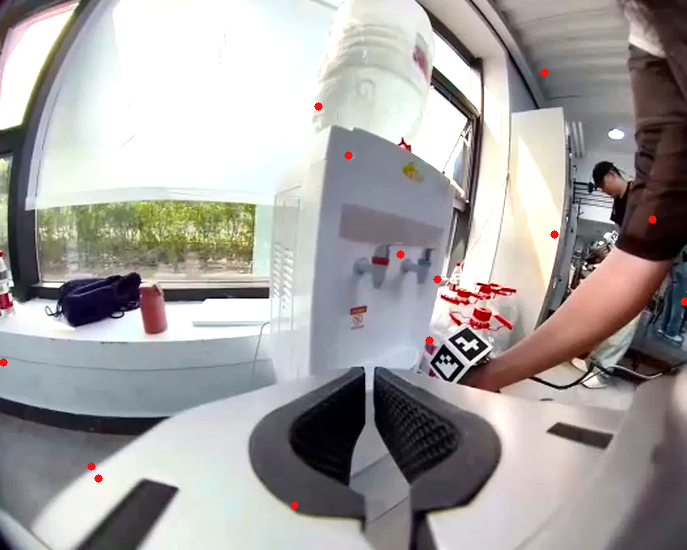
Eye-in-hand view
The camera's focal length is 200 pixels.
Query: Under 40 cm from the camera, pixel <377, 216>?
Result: Yep
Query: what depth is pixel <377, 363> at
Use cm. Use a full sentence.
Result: In camera coordinates, pixel <377, 363> has a depth of 38.9 cm.
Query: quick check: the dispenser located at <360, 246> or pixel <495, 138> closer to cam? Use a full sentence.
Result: Between the dispenser located at <360, 246> and pixel <495, 138>, the one that comes first in depth is the dispenser located at <360, 246>.
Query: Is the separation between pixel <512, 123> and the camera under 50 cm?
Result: Nope
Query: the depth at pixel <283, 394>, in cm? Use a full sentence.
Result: Pixel <283, 394> sits 7.9 cm from the camera.
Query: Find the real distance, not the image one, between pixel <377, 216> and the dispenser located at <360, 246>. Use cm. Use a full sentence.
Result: distance from pixel <377, 216> to the dispenser located at <360, 246> is roughly 5.2 cm
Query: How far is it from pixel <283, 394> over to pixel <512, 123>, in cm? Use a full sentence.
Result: From pixel <283, 394> to pixel <512, 123> it is 195.5 cm.
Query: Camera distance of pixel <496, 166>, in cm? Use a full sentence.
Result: From the lens, pixel <496, 166> is about 112.0 cm away.
